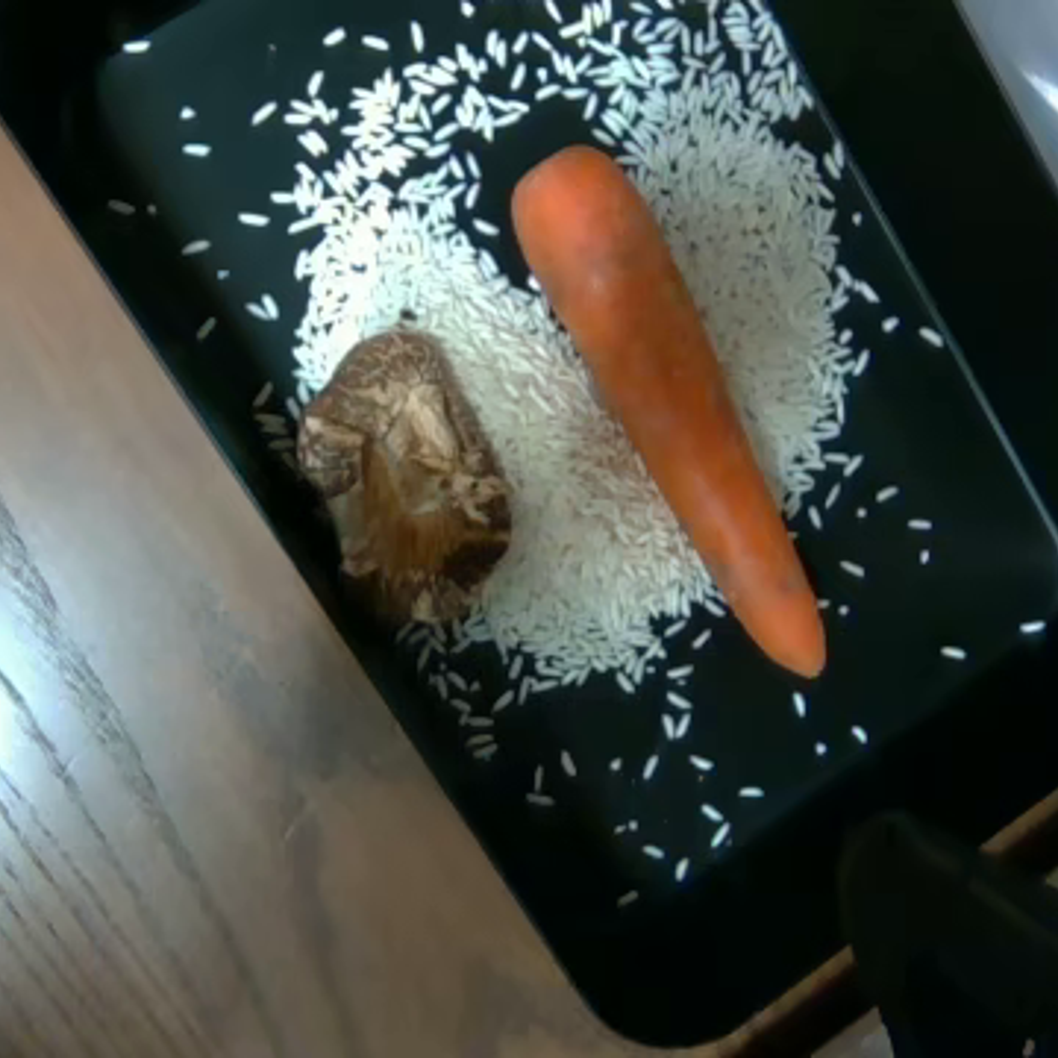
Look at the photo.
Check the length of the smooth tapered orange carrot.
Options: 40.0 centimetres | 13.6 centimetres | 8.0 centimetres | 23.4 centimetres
13.6 centimetres
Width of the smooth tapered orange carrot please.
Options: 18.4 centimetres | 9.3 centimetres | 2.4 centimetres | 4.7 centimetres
2.4 centimetres
